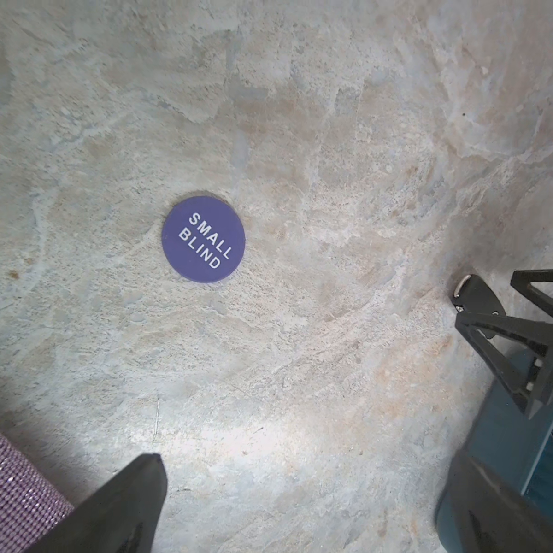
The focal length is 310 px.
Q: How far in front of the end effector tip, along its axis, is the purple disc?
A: 11.1 cm.
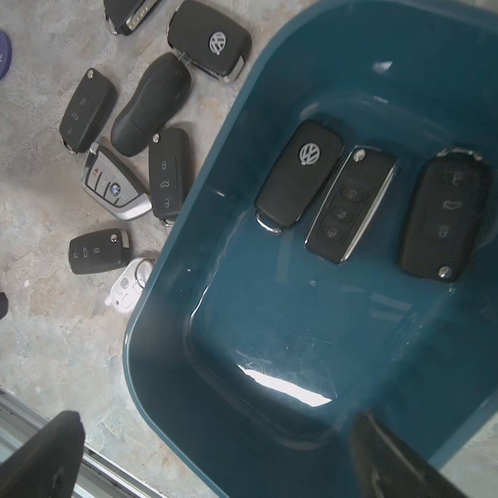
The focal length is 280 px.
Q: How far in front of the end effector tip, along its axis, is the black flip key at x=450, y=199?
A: 9.1 cm.
